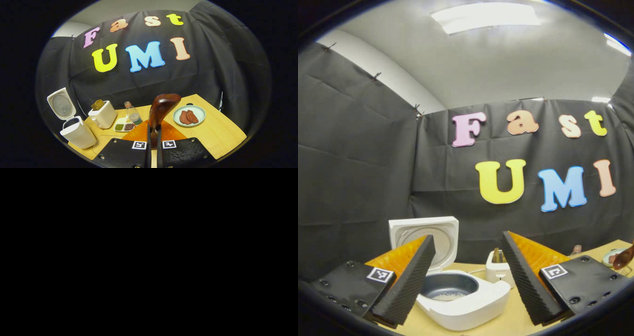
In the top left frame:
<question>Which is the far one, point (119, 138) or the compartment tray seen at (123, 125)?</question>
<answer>compartment tray seen at (123, 125)</answer>
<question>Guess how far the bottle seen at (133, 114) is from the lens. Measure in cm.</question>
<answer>36.4</answer>
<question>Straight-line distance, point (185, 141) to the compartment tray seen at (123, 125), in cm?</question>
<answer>51.3</answer>
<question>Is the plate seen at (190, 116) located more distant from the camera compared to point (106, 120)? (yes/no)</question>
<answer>No.</answer>
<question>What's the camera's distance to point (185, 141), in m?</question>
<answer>0.057</answer>
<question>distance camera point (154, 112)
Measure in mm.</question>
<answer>87</answer>
